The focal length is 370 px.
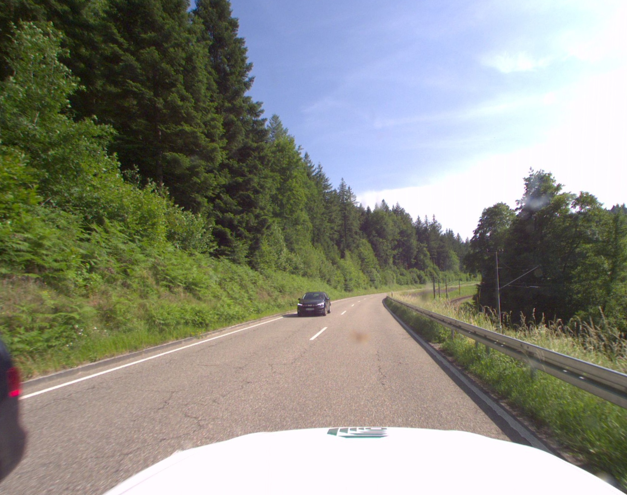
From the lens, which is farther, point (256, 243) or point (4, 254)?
point (256, 243)

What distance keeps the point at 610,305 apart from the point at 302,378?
4569 cm

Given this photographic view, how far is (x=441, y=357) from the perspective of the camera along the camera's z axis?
7.89 metres

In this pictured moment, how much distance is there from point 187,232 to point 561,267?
5252 centimetres

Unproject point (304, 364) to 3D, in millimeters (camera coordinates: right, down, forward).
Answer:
(-174, 2422, 7514)

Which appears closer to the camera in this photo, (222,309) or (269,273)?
(222,309)

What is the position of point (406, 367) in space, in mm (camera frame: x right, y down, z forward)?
(1856, 2359, 6925)

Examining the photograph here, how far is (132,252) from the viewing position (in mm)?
13241

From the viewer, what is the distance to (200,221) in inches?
873

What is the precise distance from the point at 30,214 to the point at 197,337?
5.37 meters

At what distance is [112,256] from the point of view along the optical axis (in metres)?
13.3

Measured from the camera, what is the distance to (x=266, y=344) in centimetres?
1079

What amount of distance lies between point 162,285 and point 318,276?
44453 mm

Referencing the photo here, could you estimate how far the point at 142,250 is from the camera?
1464cm

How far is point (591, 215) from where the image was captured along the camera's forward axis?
50.0 metres

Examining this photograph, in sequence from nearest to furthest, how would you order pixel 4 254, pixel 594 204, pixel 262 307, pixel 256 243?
1. pixel 4 254
2. pixel 262 307
3. pixel 256 243
4. pixel 594 204

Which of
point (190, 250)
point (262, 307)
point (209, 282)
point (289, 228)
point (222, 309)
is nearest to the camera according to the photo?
point (222, 309)

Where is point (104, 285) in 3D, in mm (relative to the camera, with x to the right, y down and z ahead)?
(-5987, 1143, 11252)

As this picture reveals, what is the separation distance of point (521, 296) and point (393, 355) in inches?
2105

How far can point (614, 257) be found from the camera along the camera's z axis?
40301 millimetres

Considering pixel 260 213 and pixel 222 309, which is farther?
pixel 260 213

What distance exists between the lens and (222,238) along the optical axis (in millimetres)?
27996

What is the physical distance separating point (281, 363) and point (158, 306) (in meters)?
5.53
